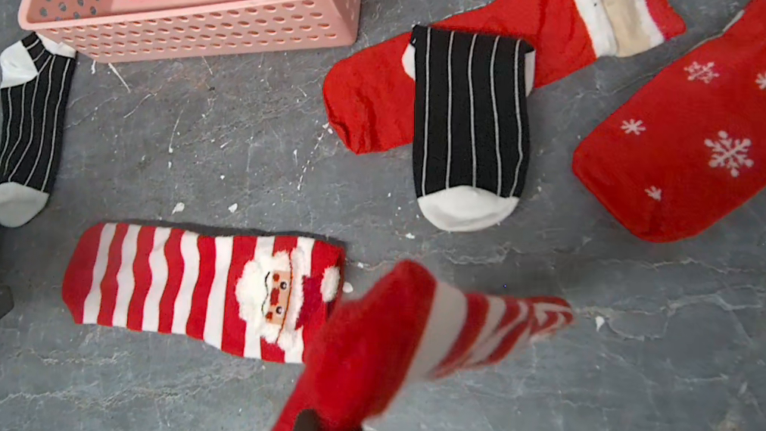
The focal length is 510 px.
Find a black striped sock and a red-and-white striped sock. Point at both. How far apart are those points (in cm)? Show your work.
Black striped sock: pixel (471, 71), depth ≈ 34.6 cm
Red-and-white striped sock: pixel (238, 292), depth ≈ 37.0 cm
Difference in the image plane ≈ 21.9 cm
Depth difference = 37.0 − 34.6 = 2.4 cm
Total distance = √(difference in the image plane² + depth difference²) = √(21.9² + 2.4²) = 22.0 cm
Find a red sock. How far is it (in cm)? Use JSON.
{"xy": [753, 96], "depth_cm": 28.9}
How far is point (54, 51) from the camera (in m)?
0.51
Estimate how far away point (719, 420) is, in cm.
27.3
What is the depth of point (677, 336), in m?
0.29
